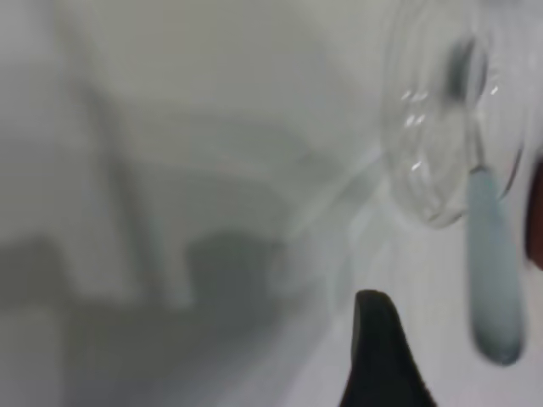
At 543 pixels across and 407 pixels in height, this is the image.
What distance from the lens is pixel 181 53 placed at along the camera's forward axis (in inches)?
3.87

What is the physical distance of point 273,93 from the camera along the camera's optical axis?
0.121 meters

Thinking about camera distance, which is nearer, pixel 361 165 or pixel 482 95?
pixel 361 165

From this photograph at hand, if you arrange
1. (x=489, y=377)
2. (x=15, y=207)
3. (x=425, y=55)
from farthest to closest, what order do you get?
(x=489, y=377) > (x=425, y=55) > (x=15, y=207)

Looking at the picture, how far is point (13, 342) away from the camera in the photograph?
0.079m

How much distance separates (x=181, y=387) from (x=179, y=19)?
0.242 feet

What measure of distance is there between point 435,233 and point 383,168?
60 millimetres

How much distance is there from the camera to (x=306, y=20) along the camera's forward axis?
12.7cm

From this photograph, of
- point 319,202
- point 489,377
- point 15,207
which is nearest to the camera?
point 15,207

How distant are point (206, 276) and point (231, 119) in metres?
0.034

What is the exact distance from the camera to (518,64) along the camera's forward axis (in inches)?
10.89

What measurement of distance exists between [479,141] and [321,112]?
5.22 inches

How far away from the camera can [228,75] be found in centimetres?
10.9

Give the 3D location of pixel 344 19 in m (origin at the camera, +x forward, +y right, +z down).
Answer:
(0.140, 0.018, -0.051)

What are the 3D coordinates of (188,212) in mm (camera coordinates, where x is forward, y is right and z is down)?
(104, -18, 1)

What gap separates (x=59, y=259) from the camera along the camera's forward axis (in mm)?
84

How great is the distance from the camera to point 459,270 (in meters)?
0.246

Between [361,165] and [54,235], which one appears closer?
[54,235]

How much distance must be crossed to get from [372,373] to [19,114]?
0.225ft

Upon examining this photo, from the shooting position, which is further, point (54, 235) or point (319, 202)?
point (319, 202)

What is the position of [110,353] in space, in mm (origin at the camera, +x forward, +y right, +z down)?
(94, -30, 26)

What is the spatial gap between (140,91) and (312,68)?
0.176ft

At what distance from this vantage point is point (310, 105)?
0.436ft
